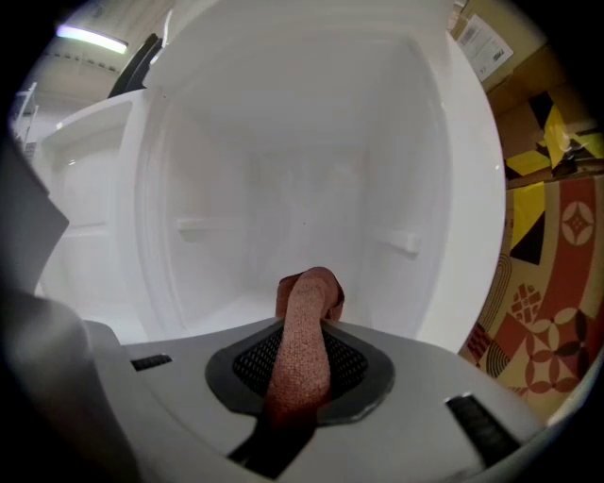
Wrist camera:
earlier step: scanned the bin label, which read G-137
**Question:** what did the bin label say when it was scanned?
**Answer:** G-137

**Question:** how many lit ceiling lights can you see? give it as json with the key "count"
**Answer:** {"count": 1}

**Question:** How far away does pixel (335, 326) sit from the point where this was shot? Tell me briefly.
**Answer:** Roughly 0.085 m.

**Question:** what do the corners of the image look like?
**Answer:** dark, from the round fisheye view

**Question:** Judging by depth only, is pixel (353, 144) nearer to the viewer than pixel (176, 275)? Write 1 for yes and 0 for no.
**Answer:** 0

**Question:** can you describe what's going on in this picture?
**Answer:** a wrist camera looks down into a deep white container, with grey and black gripper parts along the bottom edge. a reddish-brown, fabric-looking piece sticks out from the middle of the gripper. cardboard boxes, some with yellow and black markings, sit off to the right.

**Question:** How far off is the spot @ (303, 159) from whoever took this picture? Tell me briefly.
**Answer:** I'd say 0.220 m.

**Question:** Figure out whether pixel (251, 133) or the cloth @ (305, 321) is nearer the camera. Tell me briefly.
**Answer:** I'd say the cloth @ (305, 321).

